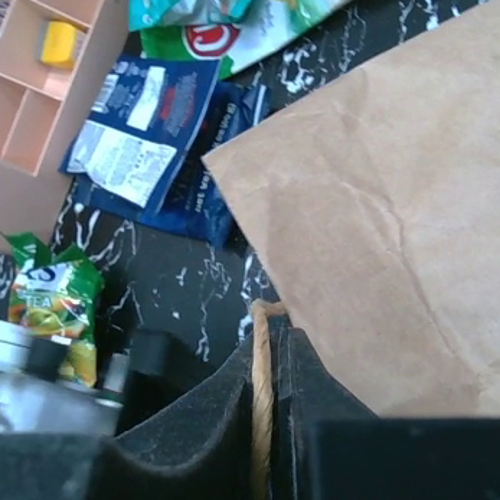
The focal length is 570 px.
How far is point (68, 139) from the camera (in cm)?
57.1
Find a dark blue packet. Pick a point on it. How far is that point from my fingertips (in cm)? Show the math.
Where the fingertips would meet: at (272, 338), depth ≈ 14.9 cm
Dark blue packet: at (137, 136), depth ≈ 51.5 cm
Forward = object depth - fingertip depth = 51.5 - 14.9 = 36.6 cm
Right of the fingertips ≈ -14.3 cm
Down from the fingertips ≈ -14.3 cm
Total distance = √(forward² + right² + down²) = √(36.6² + (-14.3)² + (-14.3)²) = 41.8 cm
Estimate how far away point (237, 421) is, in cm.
8.4
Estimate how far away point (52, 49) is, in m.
0.568
